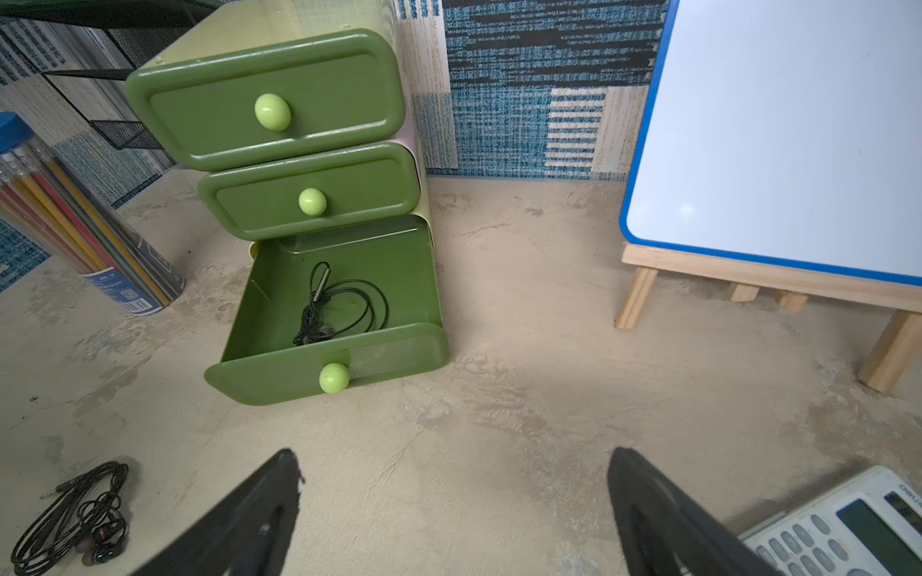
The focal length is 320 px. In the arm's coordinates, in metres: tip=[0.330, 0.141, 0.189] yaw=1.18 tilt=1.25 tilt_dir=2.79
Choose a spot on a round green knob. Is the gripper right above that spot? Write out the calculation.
Round green knob: pixel (273, 113)
Spot straight below the gripper: (485, 563)
Gap right in the image ≈ -0.137 m
Gap up in the image ≈ 0.227 m
Image right, in the arm's axes = (cos(yaw), sin(yaw)) = (cos(1.18), sin(1.18)) = (0.381, 0.925)
Image up, in the arm's axes = (-sin(yaw), cos(yaw)) = (-0.925, 0.381)
Move = gap right × image right + gap up × image up = -0.137 × (0.381, 0.925) + 0.227 × (-0.925, 0.381) = (-0.262, -0.040) m
New position = tip + move = (0.330, 0.141) + (-0.262, -0.040) = (0.068, 0.101) m
Length of the move = √((-0.262)² + (-0.040)²) = 0.265 m
Lined up (within 0.02 m)? 0.265 ≥ 0.02, so no
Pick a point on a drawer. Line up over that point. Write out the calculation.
Drawer: pixel (363, 181)
Spot straight below the gripper: (485, 563)
Gap right in the image ≈ -0.096 m
Gap up in the image ≈ 0.254 m
Image right, in the arm's axes = (cos(yaw), sin(yaw)) = (cos(1.18), sin(1.18)) = (0.381, 0.925)
Image up, in the arm's axes = (-sin(yaw), cos(yaw)) = (-0.925, 0.381)
Move = gap right × image right + gap up × image up = -0.096 × (0.381, 0.925) + 0.254 × (-0.925, 0.381) = (-0.272, 0.008) m
New position = tip + move = (0.330, 0.141) + (-0.272, 0.008) = (0.058, 0.149) m
Length of the move = √((-0.272)² + 0.008²) = 0.272 m
Already lined up (within 0.02 m)? 0.272 ≥ 0.02, so no
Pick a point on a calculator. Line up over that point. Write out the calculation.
Calculator: pixel (824, 534)
Spot straight below the gripper: (485, 563)
Gap right in the image ≈ 0.206 m
Gap up in the image ≈ 0.009 m
Image right, in the arm's axes = (cos(yaw), sin(yaw)) = (cos(1.18), sin(1.18)) = (0.381, 0.925)
Image up, in the arm's axes = (-sin(yaw), cos(yaw)) = (-0.925, 0.381)
Move = gap right × image right + gap up × image up = 0.206 × (0.381, 0.925) + 0.009 × (-0.925, 0.381) = (0.070, 0.194) m
New position = tip + move = (0.330, 0.141) + (0.070, 0.194) = (0.400, 0.335) m
Length of the move = √(0.070² + 0.194²) = 0.206 m
Already lined up (within 0.02 m)? 0.206 ≥ 0.02, so no
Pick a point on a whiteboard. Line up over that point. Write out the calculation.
Whiteboard: pixel (776, 169)
Spot straight below the gripper: (485, 563)
Gap right in the image ≈ 0.215 m
Gap up in the image ≈ 0.177 m
Image right, in the arm's axes = (cos(yaw), sin(yaw)) = (cos(1.18), sin(1.18)) = (0.381, 0.925)
Image up, in the arm's axes = (-sin(yaw), cos(yaw)) = (-0.925, 0.381)
Move = gap right × image right + gap up × image up = 0.215 × (0.381, 0.925) + 0.177 × (-0.925, 0.381) = (-0.082, 0.266) m
New position = tip + move = (0.330, 0.141) + (-0.082, 0.266) = (0.248, 0.407) m
Length of the move = √((-0.082)² + 0.266²) = 0.278 m
Already lined up (within 0.02 m)? 0.278 ≥ 0.02, so no
